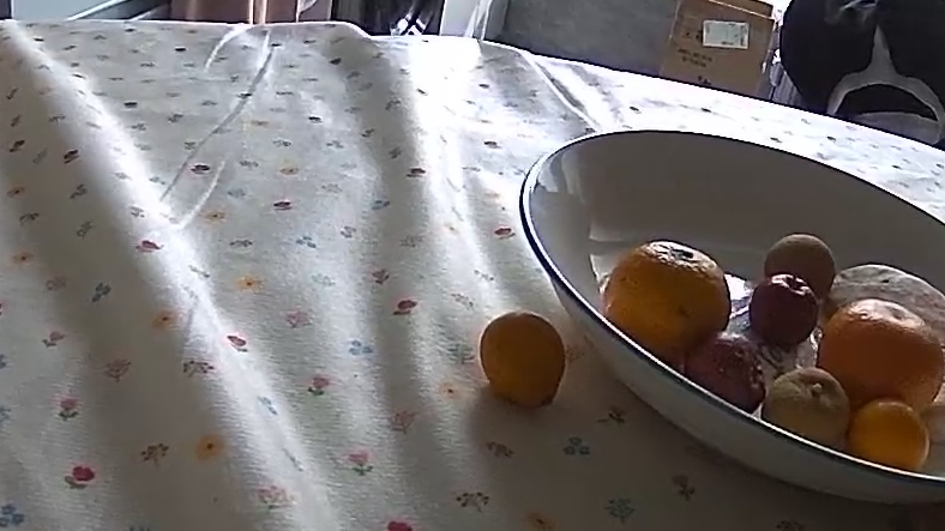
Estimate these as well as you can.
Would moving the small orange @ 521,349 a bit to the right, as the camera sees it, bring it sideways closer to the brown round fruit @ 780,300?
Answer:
yes
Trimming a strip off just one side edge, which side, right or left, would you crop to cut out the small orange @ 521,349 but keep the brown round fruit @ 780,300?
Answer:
left
